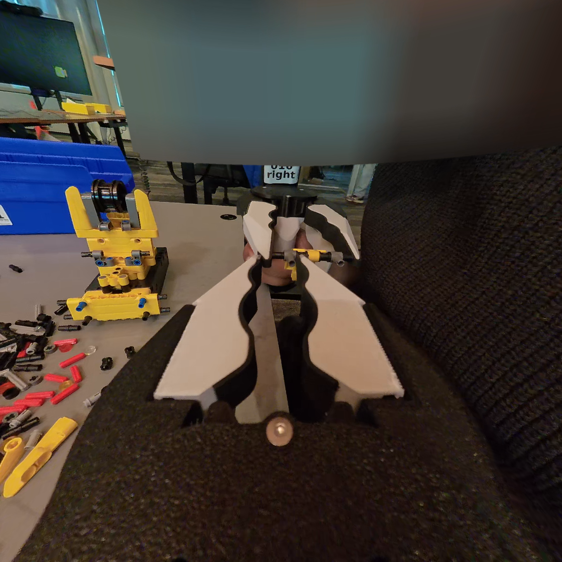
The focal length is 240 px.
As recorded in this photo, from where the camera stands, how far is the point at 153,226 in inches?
9.41

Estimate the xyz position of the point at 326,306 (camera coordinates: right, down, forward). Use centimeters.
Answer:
(1.8, 1.0, 9.4)

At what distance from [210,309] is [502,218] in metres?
0.175

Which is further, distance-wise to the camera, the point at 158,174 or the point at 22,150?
the point at 158,174

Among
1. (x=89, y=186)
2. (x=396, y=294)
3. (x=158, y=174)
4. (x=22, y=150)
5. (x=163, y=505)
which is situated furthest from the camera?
(x=158, y=174)

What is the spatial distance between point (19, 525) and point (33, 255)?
0.316m

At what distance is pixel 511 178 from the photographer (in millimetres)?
141

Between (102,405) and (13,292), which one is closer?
(102,405)

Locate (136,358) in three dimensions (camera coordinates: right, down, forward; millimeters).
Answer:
(-44, 24, 73)

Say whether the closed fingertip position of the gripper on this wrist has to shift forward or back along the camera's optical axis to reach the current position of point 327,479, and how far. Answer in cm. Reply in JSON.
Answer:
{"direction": "back", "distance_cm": 10.8}

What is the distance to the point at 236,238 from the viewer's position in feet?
1.390

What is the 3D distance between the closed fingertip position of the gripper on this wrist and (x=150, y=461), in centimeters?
12.0

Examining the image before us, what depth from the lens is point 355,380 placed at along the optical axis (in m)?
0.067

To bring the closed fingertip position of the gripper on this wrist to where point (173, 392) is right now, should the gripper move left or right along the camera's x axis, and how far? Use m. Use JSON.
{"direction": "left", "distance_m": 0.029}

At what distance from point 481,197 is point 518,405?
0.123 meters

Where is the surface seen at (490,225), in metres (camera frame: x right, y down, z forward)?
(0.131, -0.035, 0.147)

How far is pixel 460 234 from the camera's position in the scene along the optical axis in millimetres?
164

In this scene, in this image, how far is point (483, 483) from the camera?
1.87 inches

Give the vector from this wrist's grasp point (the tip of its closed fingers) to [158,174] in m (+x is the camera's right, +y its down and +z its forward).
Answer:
(-1.882, -1.625, 3.479)

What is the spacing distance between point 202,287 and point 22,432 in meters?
0.182

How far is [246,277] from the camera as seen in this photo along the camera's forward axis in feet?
0.365

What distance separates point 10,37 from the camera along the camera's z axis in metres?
3.686

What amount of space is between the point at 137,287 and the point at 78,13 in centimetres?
746.2

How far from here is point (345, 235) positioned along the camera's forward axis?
17.2 centimetres

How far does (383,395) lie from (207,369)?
50mm

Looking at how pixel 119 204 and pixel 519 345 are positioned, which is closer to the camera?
pixel 519 345

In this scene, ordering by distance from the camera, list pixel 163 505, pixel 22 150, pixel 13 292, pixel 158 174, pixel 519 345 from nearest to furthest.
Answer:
1. pixel 163 505
2. pixel 519 345
3. pixel 13 292
4. pixel 22 150
5. pixel 158 174
